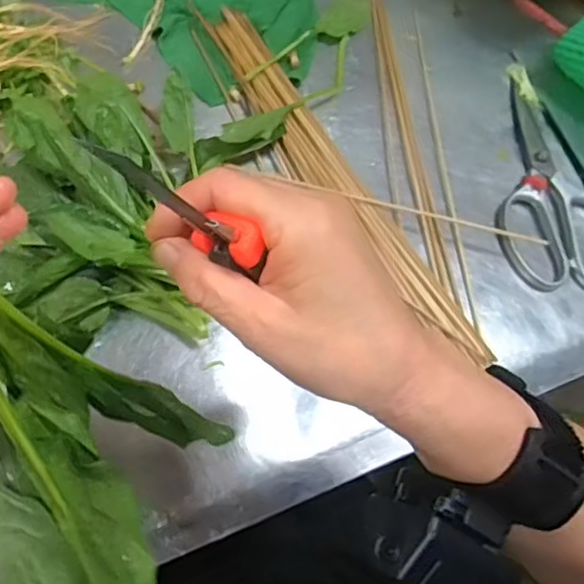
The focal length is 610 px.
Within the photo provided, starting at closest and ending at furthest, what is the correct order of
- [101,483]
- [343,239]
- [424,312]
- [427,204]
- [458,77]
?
[343,239], [101,483], [424,312], [427,204], [458,77]

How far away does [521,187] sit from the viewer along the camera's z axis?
56.2 centimetres

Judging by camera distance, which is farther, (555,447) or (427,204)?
(427,204)

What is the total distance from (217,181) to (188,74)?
359 mm

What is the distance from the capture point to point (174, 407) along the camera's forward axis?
1.104ft

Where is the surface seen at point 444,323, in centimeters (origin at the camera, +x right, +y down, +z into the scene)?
(11.0, 2.1, 49.2)

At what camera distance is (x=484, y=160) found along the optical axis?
1.893ft

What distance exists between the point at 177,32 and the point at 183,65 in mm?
40

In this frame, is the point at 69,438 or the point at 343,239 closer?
the point at 343,239

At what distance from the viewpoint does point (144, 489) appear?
41.1 centimetres

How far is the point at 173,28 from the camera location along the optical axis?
1.852 feet

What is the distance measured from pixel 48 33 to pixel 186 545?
0.443 metres

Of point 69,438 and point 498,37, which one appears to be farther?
point 498,37

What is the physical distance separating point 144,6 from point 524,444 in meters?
0.512

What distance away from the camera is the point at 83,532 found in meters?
0.280

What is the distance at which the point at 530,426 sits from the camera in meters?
0.267

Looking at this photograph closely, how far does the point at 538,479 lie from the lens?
0.268 metres

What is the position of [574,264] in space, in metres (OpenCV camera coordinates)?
(0.218, -0.026, 0.532)

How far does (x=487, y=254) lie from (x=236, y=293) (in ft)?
1.137

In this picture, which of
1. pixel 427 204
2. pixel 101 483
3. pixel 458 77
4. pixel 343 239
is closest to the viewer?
pixel 343 239

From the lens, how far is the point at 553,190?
563 mm

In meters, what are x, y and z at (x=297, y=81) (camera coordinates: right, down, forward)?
(0.003, -0.202, 0.572)

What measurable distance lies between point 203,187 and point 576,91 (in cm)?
49.5
